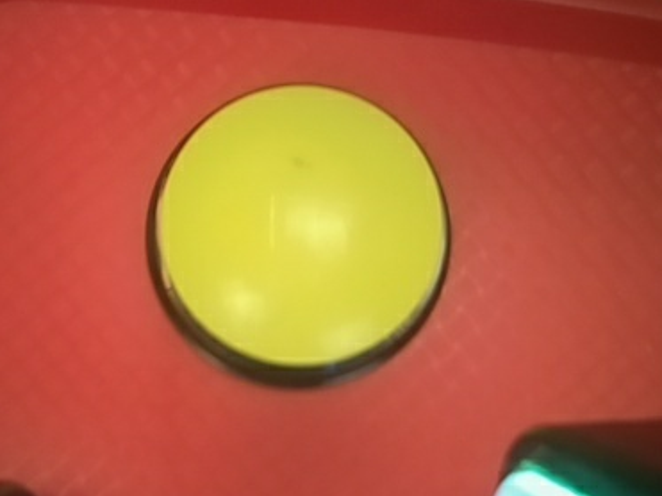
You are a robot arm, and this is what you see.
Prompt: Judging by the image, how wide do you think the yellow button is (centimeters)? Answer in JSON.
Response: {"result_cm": 7.2}

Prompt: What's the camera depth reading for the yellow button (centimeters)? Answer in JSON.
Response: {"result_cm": 14.0}

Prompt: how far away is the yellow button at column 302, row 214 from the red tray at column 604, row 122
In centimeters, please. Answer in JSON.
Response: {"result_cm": 10.8}

